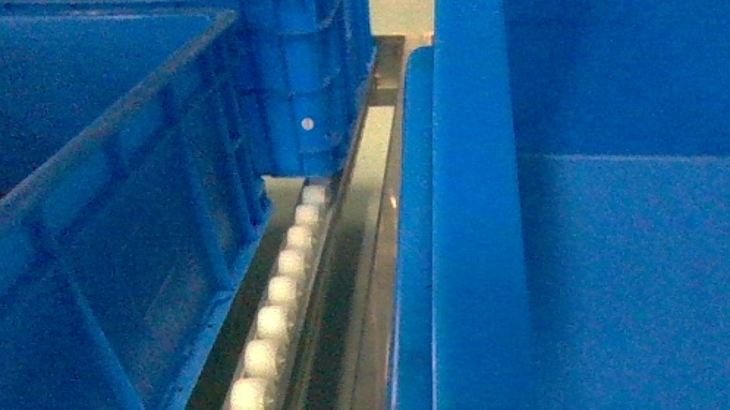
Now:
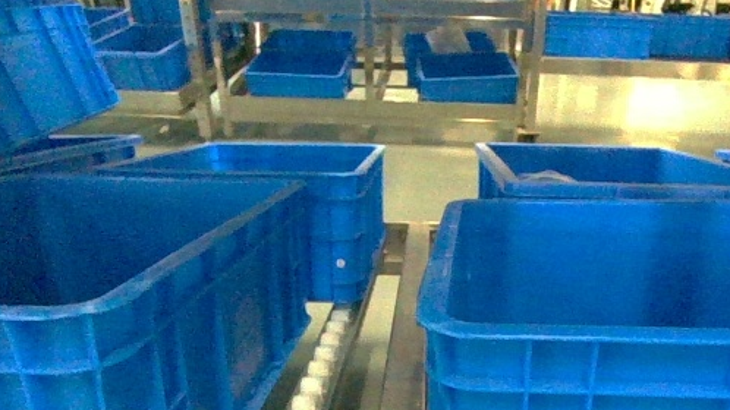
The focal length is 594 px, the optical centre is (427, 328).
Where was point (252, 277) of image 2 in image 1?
[154, 201]
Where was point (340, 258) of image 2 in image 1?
[306, 117]
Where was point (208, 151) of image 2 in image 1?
out of view
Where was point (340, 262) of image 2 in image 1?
[307, 123]
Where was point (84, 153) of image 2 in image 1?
out of view
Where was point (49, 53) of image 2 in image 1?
out of view
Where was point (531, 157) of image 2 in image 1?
out of view
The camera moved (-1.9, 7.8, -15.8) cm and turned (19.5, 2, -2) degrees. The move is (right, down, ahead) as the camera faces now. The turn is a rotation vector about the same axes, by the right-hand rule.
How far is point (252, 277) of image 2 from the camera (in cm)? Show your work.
Match in image 1: (154, 201)
Lens distortion: small
Without the rotation = (154, 201) rotated by (-19.5, -2, 2) degrees = (134, 395)
Shift in x = 134 - 252 = -118 px
Pixels from centre = 134 - 427 = -293 px
Depth = (focal length × move right - pixels from centre × move ahead) / shift = (594 × (-1.9) - (-293) × (-15.8)) / (-118) = (-1128.6 - 4629.4) / (-118) = -5758 / (-118) = 48.8 cm
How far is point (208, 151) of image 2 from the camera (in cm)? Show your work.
Match in image 1: out of view, so can't triangulate
Estimated depth ≈ 100.3 cm
